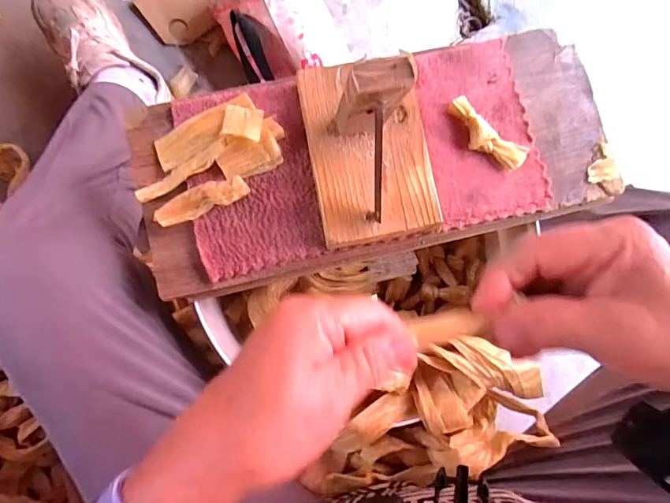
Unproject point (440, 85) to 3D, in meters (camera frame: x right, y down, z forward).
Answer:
(0.087, -0.137, 0.371)

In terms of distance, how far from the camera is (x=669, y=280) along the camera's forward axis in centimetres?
19.4

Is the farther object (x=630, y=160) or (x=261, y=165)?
(x=630, y=160)

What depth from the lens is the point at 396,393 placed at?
37.7cm

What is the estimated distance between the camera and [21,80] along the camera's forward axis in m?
0.67

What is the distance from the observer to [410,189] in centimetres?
34.6

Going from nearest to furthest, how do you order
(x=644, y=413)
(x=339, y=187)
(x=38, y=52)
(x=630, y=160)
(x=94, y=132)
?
1. (x=644, y=413)
2. (x=339, y=187)
3. (x=94, y=132)
4. (x=38, y=52)
5. (x=630, y=160)

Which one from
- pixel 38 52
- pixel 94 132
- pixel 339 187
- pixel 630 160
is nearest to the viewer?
pixel 339 187

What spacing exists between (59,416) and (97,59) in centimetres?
43.7

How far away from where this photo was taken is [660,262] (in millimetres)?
197

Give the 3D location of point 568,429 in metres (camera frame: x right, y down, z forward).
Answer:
(0.199, 0.151, 0.382)

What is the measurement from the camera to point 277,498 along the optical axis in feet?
1.22

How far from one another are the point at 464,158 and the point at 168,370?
0.29 meters

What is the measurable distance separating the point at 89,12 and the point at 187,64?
14.7cm

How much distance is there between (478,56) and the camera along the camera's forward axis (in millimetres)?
375

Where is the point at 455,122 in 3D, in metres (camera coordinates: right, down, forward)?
(0.099, -0.105, 0.367)

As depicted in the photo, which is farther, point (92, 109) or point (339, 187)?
point (92, 109)

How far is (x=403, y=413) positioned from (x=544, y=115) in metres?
0.28

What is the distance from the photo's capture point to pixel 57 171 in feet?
1.39

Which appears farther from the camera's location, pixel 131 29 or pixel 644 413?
pixel 131 29

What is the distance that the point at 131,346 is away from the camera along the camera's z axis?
1.122ft

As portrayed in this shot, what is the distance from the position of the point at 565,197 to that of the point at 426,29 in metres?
0.48

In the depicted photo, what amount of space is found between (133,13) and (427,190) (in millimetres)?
593
